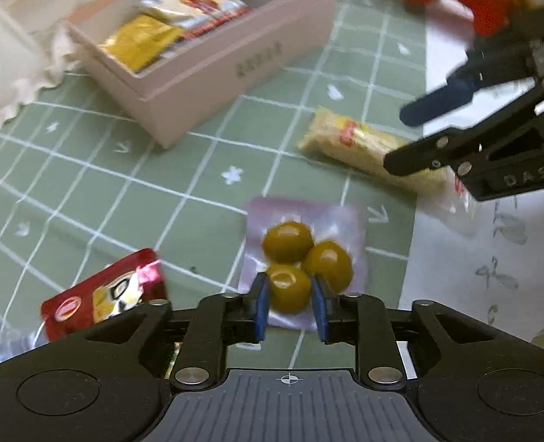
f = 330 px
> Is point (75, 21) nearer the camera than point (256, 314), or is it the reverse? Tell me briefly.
Point (256, 314) is closer to the camera.
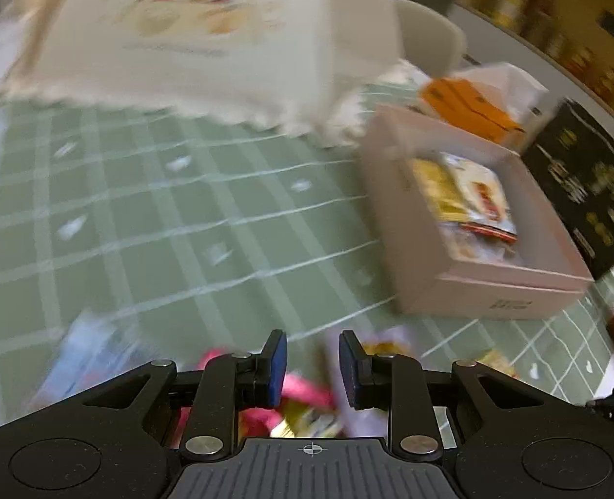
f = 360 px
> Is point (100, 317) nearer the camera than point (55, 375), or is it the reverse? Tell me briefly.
Point (55, 375) is closer to the camera.
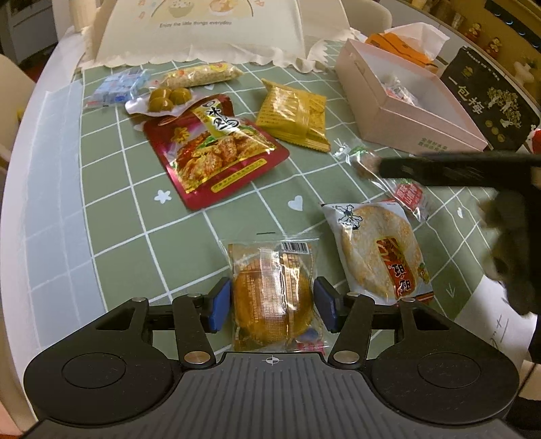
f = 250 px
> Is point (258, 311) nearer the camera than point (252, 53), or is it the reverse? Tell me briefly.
Point (258, 311) is closer to the camera.
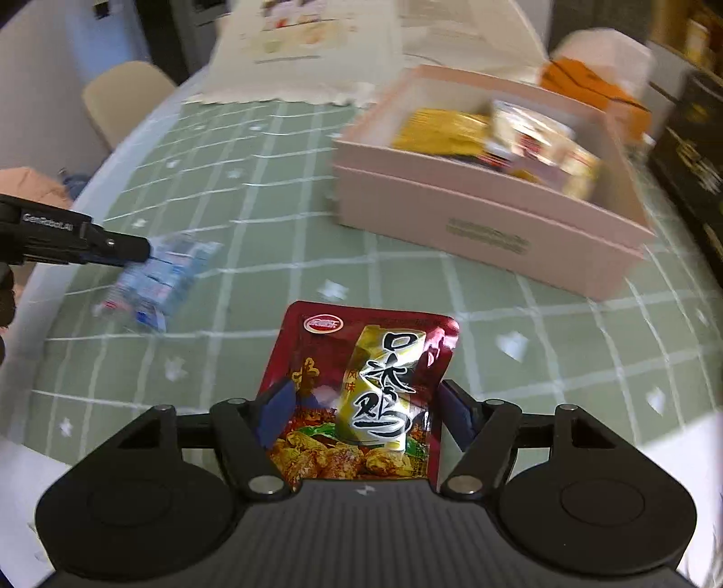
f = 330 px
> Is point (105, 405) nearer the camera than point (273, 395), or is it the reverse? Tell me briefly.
Point (273, 395) is closer to the camera.
